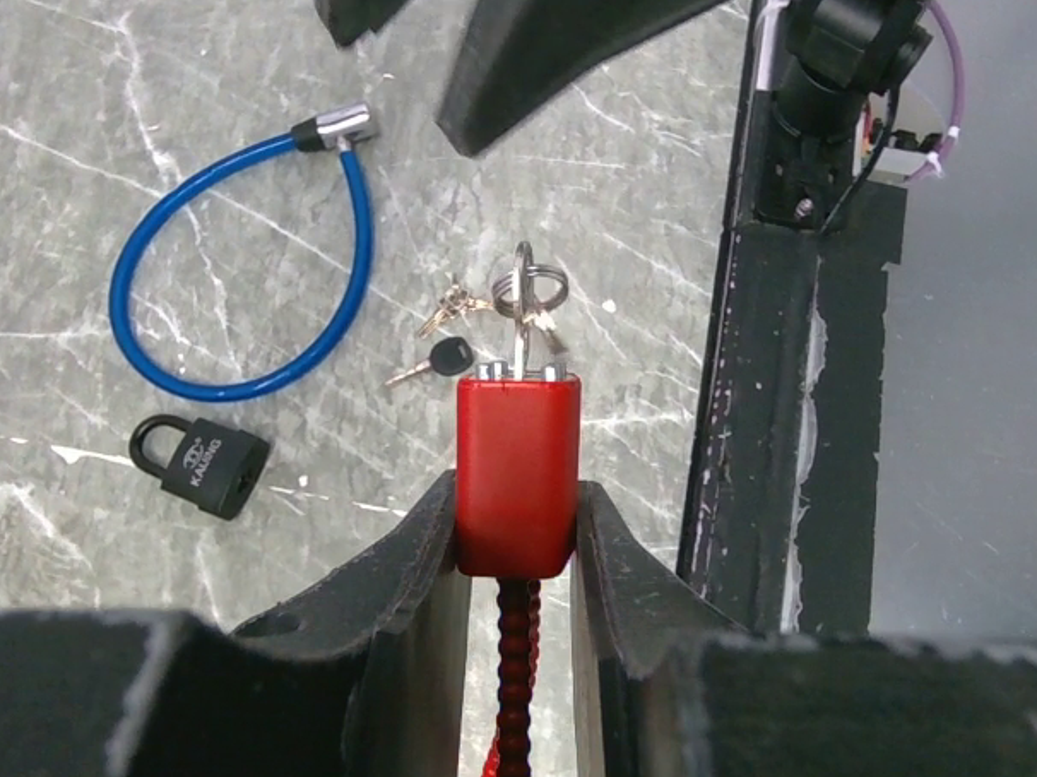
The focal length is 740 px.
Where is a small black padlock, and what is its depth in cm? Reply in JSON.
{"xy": [216, 462], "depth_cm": 47.2}
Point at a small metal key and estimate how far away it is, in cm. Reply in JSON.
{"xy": [452, 358], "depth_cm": 51.9}
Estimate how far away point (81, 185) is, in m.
0.560
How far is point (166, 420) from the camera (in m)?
0.495
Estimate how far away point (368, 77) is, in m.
0.590
